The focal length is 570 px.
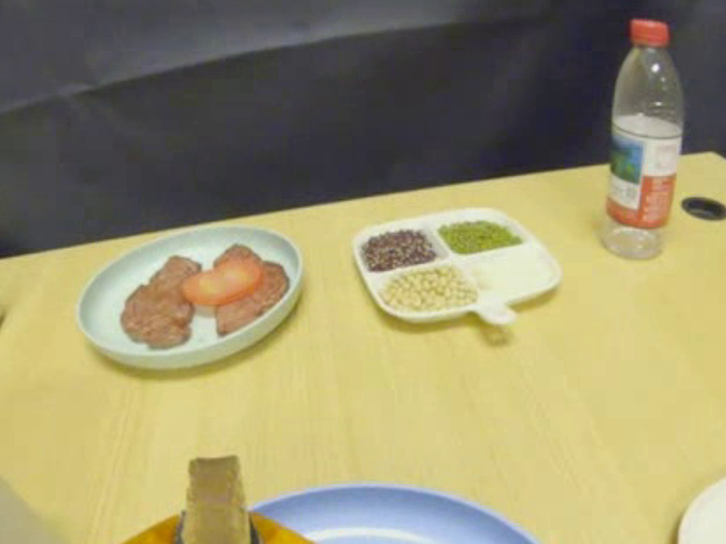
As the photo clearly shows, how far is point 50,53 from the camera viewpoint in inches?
23.71

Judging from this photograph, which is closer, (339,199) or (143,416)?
(143,416)

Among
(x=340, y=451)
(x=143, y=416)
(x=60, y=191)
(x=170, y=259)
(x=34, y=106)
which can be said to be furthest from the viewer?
(x=60, y=191)

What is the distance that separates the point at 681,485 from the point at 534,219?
381mm

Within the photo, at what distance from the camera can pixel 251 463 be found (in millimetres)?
325

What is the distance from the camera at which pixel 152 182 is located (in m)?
0.72

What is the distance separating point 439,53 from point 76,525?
0.73 metres

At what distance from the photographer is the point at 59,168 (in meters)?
0.68

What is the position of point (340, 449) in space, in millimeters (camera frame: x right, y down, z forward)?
(-10, 124, 333)

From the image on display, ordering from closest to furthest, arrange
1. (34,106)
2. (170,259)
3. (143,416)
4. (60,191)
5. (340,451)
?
(340,451), (143,416), (170,259), (34,106), (60,191)

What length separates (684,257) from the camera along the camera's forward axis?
50.0 centimetres

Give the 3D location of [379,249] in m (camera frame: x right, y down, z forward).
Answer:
(0.016, -0.024, 0.534)

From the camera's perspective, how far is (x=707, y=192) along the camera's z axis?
62.1cm

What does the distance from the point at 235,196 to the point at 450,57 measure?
372mm

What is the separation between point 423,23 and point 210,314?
524 mm

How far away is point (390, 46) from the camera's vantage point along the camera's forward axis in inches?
27.53

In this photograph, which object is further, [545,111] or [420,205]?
[545,111]

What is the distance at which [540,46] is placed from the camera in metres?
0.73

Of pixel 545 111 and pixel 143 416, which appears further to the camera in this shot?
pixel 545 111

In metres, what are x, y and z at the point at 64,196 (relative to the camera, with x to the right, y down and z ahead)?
(-0.404, -0.122, 0.696)

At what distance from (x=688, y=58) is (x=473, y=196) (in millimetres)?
536

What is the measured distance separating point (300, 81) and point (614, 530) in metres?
0.66

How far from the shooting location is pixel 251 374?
0.41 meters
